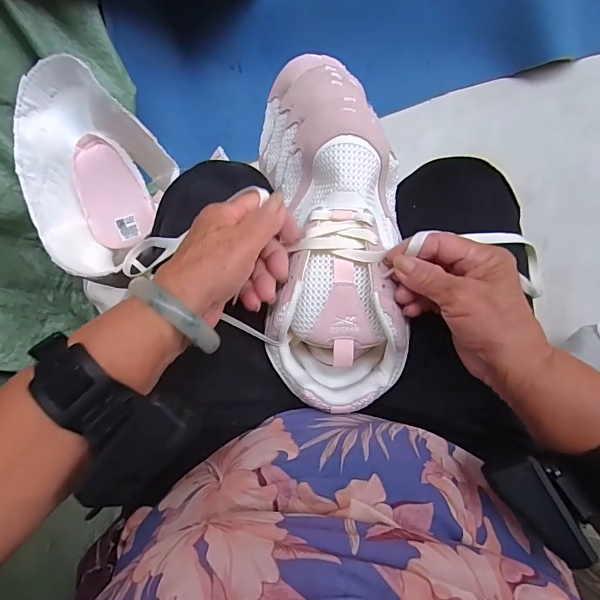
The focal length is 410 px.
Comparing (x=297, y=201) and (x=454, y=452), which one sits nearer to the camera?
(x=454, y=452)

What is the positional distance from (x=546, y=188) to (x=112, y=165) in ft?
2.333

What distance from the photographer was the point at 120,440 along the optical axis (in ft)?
0.747

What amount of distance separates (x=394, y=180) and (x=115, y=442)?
0.943 feet

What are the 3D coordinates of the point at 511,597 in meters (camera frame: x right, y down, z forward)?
(0.092, 0.130, 0.180)

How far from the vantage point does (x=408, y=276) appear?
0.294 meters

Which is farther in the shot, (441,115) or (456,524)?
(441,115)

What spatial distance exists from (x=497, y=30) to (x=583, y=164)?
27.8 cm

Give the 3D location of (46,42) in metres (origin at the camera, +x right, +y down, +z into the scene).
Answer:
(-0.390, -0.397, 0.634)

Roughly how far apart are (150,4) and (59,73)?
0.379m

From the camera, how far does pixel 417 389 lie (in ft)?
1.139

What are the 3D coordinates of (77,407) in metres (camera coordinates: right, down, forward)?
(-0.120, 0.058, 0.223)

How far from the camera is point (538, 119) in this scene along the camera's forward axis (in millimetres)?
750

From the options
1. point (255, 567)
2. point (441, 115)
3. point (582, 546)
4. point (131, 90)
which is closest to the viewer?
point (255, 567)

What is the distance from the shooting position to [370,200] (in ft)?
1.072

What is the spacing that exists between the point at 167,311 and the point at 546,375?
0.738ft

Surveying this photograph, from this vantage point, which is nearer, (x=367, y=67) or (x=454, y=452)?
(x=454, y=452)

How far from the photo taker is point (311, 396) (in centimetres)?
32.1

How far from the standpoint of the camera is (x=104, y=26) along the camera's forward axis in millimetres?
654

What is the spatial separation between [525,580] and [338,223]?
242mm

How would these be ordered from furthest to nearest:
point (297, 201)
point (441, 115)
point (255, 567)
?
point (441, 115)
point (297, 201)
point (255, 567)

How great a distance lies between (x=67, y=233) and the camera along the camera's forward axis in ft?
1.501

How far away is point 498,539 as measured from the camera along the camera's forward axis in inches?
10.41
